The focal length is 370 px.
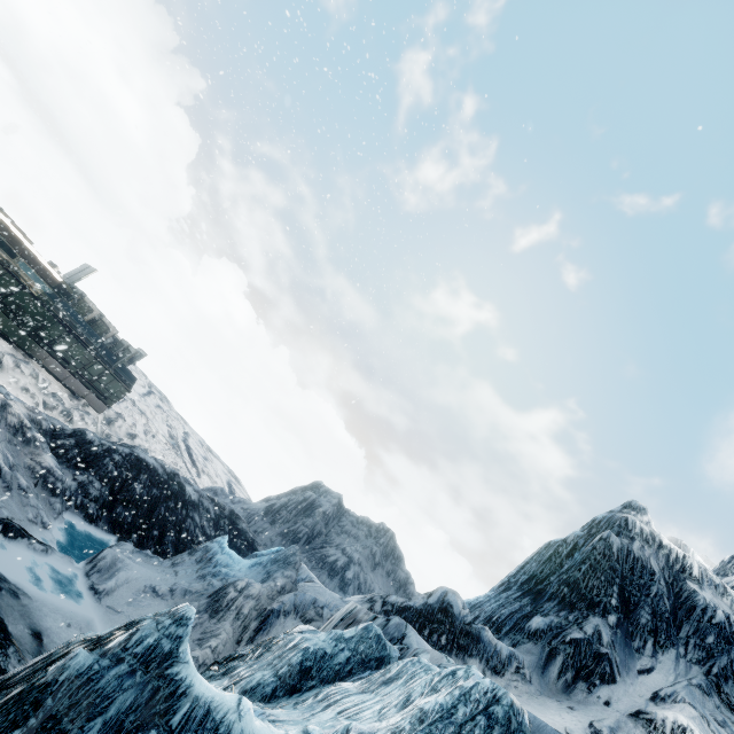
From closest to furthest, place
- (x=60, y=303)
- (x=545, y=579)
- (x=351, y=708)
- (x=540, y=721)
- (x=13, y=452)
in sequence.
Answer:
(x=540, y=721) → (x=351, y=708) → (x=13, y=452) → (x=545, y=579) → (x=60, y=303)

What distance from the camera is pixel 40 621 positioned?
310 inches

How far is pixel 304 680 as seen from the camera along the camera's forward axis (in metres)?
5.68

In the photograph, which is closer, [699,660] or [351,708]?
[351,708]

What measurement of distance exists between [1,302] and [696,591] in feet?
132

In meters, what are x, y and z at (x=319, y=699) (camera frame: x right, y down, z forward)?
(-0.65, 4.54, 5.02)

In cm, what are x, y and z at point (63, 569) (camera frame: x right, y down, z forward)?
(-882, 589, 1067)

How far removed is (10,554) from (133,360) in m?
35.1

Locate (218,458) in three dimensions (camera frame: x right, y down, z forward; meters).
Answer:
(-27.44, 16.85, 67.81)

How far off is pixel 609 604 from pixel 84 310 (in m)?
35.6

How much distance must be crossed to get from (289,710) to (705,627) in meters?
20.1

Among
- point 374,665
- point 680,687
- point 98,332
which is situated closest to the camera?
point 374,665

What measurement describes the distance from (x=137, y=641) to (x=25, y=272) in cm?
2777

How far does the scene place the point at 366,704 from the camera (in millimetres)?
4723

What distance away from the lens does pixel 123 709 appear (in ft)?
10.9

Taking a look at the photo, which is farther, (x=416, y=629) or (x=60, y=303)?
(x=60, y=303)

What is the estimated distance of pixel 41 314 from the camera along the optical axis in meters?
23.1

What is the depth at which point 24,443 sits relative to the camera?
498 inches

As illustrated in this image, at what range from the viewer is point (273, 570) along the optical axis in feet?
47.0

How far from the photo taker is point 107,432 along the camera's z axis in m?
26.9

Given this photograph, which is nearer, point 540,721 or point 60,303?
point 540,721

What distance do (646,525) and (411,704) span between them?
22878 millimetres

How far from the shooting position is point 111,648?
3604mm
